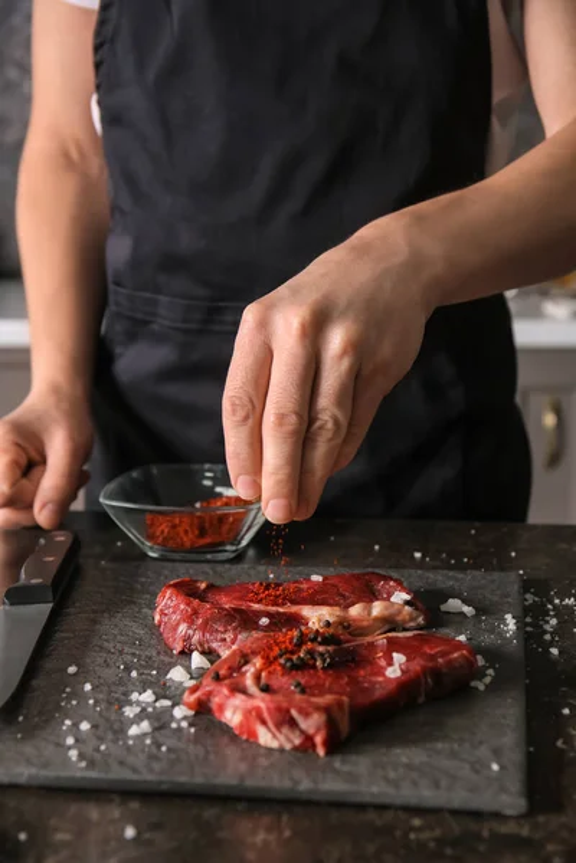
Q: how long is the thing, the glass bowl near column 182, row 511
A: 4.5 inches.
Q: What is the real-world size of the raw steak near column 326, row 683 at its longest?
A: 6.6 inches.
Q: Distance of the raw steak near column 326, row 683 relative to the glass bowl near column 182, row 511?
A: 9.7 inches.
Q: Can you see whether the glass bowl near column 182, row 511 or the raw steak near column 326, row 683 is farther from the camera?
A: The glass bowl.
